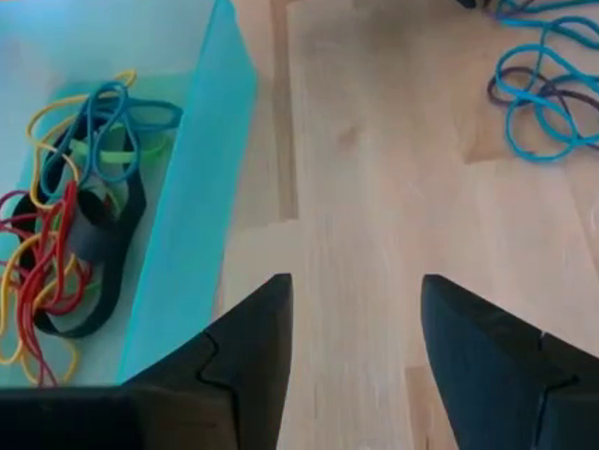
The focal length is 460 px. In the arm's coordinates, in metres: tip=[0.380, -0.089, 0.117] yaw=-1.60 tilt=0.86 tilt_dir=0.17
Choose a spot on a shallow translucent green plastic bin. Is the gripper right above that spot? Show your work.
Shallow translucent green plastic bin: at (41, 45)
Going straight down, the gripper lands at: (396, 367)
Offset right in the image: about -0.213 m
Offset up in the image: about 0.207 m
Image right, in the arm's axes = (cos(yaw), sin(yaw)) = (cos(-1.60), sin(-1.60)) = (-0.029, -1.000)
Image up, in the arm's axes = (-sin(yaw), cos(yaw)) = (1.000, -0.029)
Move = offset right * image right + offset up * image up = -0.213 * (-0.029, -1.000) + 0.207 * (1.000, -0.029) = (0.213, 0.207) m
Target = tip + move = (0.380, -0.089) + (0.213, 0.207) = (0.593, 0.118) m
Length of the move = sqrt(0.213^2 + 0.207^2) = 0.297 m
Lined up (within 0.02 m)? 0.297 >= 0.02, so no
